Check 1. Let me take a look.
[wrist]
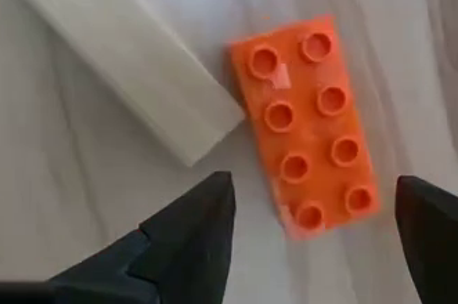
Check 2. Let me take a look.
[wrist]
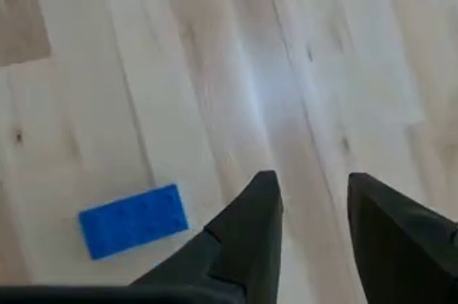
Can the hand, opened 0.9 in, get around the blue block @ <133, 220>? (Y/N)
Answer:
N
